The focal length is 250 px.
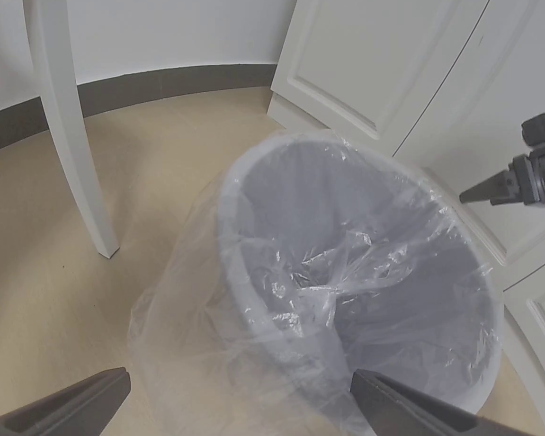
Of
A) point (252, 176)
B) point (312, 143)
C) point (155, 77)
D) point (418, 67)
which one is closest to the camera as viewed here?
point (252, 176)

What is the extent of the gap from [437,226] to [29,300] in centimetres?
50.2

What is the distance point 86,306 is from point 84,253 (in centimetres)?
8.8

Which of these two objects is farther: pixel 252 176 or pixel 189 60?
pixel 189 60

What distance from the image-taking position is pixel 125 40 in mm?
481

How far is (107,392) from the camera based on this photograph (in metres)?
0.060

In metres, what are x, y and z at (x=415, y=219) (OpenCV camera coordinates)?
(0.134, -0.001, 0.216)

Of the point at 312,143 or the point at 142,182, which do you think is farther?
the point at 142,182

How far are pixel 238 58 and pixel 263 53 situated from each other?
0.383 feet

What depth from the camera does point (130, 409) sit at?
199mm

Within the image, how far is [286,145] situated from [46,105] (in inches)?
8.25

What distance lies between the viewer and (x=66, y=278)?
10.56 inches

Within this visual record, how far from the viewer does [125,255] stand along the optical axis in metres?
0.327

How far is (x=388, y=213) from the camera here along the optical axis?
225mm

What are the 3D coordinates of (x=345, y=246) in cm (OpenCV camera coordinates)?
(7.4, 2.7, 24.4)

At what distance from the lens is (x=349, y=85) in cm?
55.1

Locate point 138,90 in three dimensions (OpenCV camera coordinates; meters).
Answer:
(-0.369, -0.379, 0.602)

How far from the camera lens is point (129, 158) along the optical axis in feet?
1.537

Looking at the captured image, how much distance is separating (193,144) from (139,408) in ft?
1.765

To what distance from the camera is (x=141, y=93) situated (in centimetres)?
62.0

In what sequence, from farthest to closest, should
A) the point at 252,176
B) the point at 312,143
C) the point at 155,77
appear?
the point at 155,77
the point at 312,143
the point at 252,176

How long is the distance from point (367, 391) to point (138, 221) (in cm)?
40.2

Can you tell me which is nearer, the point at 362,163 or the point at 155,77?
the point at 362,163
